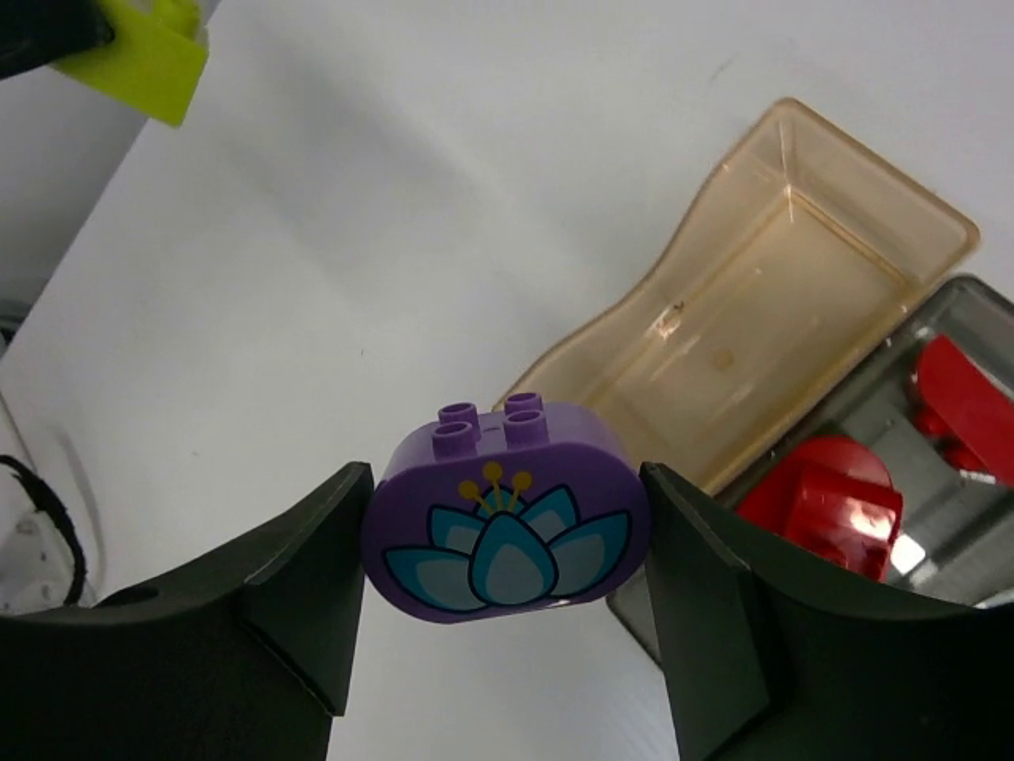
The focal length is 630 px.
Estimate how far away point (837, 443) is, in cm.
22.3
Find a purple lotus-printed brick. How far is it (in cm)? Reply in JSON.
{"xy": [512, 511], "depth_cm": 12.8}
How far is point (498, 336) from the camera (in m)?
0.32
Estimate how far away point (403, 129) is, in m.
0.36
